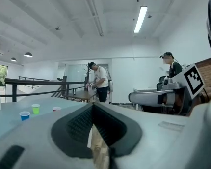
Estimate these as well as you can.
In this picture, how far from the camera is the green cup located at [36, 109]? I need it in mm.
478 mm

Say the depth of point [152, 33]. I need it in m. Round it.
2.83 m

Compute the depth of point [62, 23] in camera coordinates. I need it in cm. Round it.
231 cm

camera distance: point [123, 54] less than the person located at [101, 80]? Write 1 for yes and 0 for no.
0

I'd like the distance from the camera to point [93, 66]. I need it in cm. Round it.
219 cm

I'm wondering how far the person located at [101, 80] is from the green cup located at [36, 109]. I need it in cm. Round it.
175 cm

